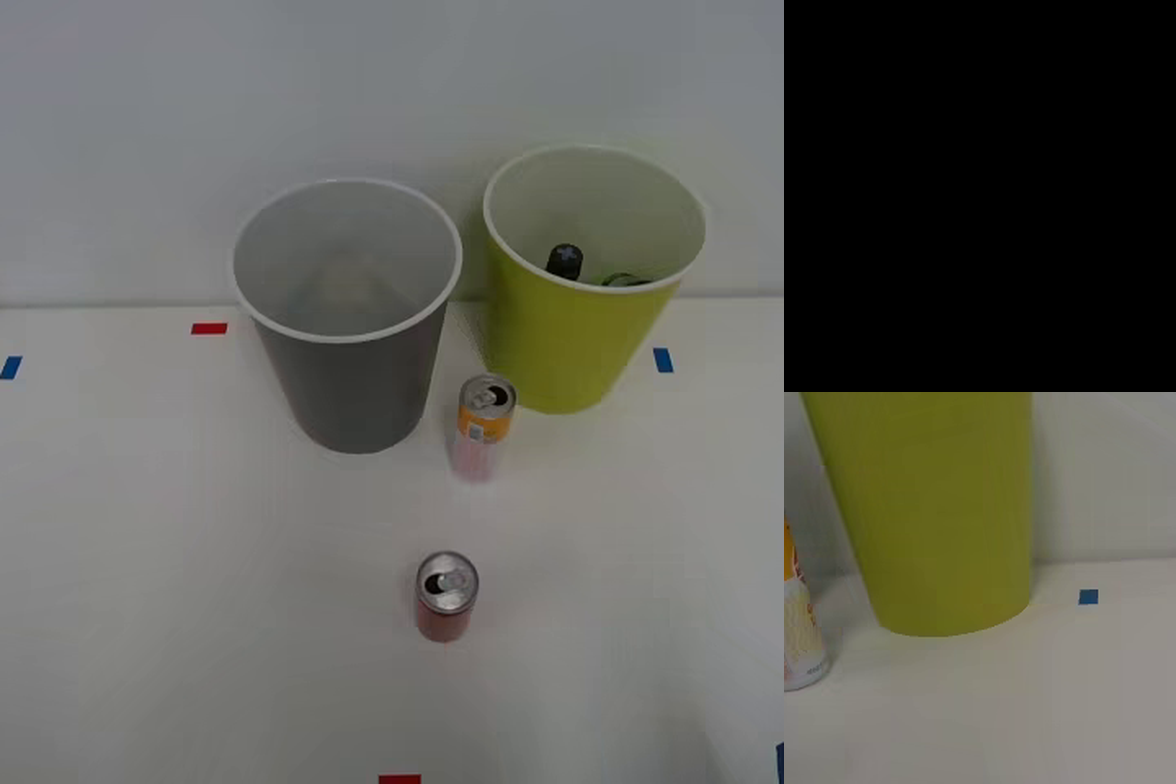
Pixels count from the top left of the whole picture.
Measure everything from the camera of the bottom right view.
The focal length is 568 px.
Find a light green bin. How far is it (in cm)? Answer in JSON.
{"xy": [921, 492], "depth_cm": 44.1}
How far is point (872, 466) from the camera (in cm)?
43.1
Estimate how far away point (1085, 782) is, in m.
0.327
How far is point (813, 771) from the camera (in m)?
0.353
